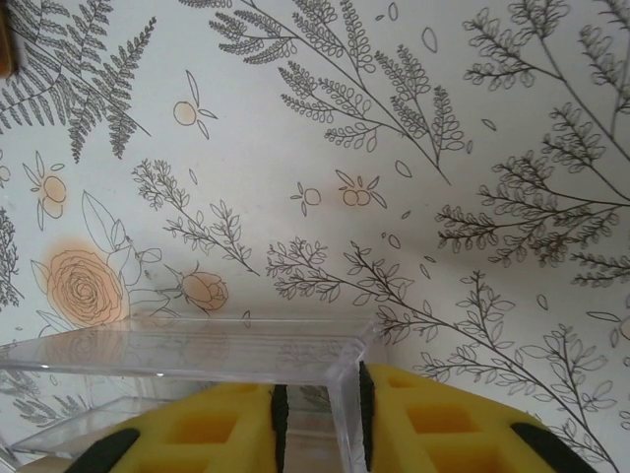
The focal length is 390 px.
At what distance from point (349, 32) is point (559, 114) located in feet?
0.210

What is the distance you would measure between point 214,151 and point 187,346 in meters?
0.065

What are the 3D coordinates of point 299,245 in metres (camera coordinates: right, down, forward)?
(-0.006, 0.003, 0.135)

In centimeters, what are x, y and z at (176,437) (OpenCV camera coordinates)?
(-2.3, 3.3, 6.3)

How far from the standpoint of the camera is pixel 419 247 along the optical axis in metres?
0.125

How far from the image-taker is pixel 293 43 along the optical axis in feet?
0.383

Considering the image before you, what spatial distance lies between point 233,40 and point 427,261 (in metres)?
0.094

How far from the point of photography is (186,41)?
0.407ft

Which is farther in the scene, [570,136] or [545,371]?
[545,371]

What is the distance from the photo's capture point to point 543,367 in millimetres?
127

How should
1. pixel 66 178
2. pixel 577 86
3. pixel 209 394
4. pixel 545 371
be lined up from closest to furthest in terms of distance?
1. pixel 209 394
2. pixel 577 86
3. pixel 545 371
4. pixel 66 178

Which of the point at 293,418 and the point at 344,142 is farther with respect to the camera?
the point at 293,418

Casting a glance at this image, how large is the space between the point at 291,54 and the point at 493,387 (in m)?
0.130

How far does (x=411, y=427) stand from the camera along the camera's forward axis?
6.3cm

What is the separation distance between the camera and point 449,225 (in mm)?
121

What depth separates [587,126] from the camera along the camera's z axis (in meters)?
0.105

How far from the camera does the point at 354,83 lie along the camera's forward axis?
0.380 feet

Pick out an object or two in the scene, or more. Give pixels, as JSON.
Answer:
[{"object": "tray wall", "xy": [346, 395]}]
